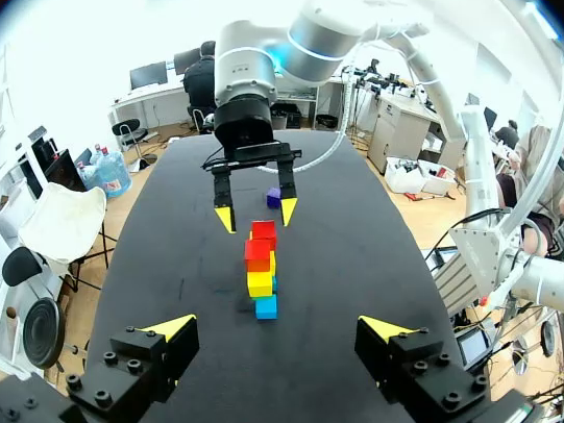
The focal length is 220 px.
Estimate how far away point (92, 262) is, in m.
1.22
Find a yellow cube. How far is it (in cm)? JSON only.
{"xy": [260, 281], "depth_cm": 27.4}
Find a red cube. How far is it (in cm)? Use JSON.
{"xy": [258, 249], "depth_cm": 27.0}
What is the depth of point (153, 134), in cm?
255.0
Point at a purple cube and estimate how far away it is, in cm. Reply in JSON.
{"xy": [273, 193], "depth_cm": 47.4}
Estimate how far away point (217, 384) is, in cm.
25.7
